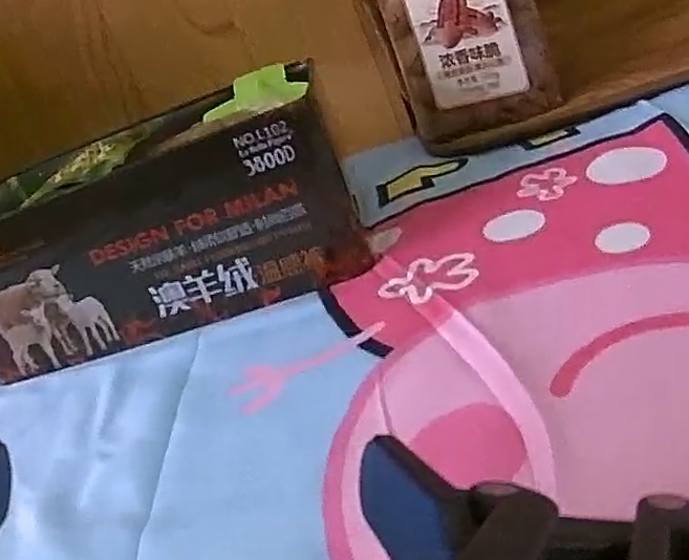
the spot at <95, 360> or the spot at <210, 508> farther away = spot at <95, 360>
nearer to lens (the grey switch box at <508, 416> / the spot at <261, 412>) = Grey switch box not found
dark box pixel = <162, 254>
